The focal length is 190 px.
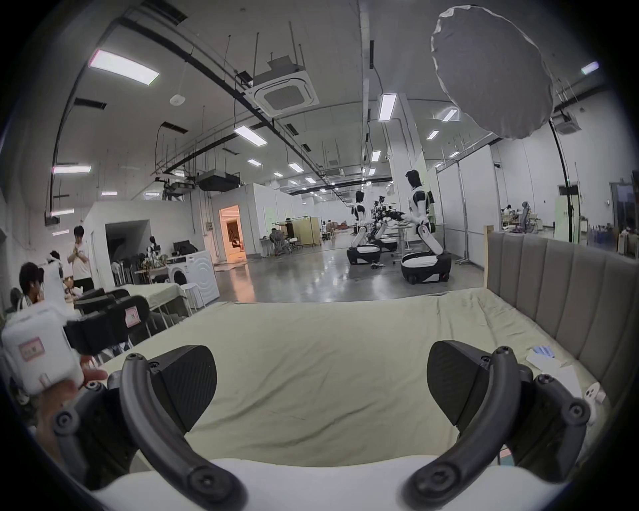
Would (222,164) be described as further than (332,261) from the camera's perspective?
Yes

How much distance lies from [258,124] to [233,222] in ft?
16.592

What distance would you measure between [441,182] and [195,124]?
24.516 feet

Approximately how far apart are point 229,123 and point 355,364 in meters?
7.305

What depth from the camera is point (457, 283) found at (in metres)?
2.077

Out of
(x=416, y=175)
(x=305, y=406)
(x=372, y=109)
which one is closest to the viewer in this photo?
(x=305, y=406)

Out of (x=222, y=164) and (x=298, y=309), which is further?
(x=222, y=164)

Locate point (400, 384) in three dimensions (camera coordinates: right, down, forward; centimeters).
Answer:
(23.6, 37.7, 43.8)

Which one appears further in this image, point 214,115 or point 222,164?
point 222,164

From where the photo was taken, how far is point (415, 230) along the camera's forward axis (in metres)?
2.453

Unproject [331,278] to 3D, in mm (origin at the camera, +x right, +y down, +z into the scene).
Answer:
(221, 418, 3476)

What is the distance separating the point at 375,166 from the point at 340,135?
219.3cm

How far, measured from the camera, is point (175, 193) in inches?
238.65

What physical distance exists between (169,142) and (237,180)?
11.166ft

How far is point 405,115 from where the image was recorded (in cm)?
479.4

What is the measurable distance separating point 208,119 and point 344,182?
6437 mm

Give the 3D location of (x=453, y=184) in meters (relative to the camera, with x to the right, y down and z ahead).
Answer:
(2.523, -1.337, 2.813)

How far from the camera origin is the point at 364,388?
456mm

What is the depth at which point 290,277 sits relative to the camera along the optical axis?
13.069ft

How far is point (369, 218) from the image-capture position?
388.5cm

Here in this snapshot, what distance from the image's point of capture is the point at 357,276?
10.826ft

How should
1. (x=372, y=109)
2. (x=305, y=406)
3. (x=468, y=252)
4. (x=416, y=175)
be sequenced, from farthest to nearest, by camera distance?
(x=372, y=109)
(x=468, y=252)
(x=416, y=175)
(x=305, y=406)

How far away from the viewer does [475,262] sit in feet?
8.080
